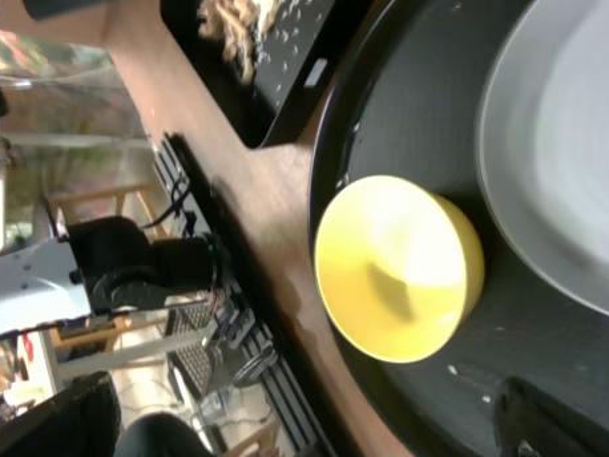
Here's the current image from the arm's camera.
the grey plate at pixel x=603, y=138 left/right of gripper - right
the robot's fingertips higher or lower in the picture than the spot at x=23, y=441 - higher
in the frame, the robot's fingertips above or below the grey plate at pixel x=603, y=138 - below
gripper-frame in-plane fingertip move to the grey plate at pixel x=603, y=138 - right by 156 millimeters, up by 26 millimeters
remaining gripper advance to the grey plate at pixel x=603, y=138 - 152 millimeters
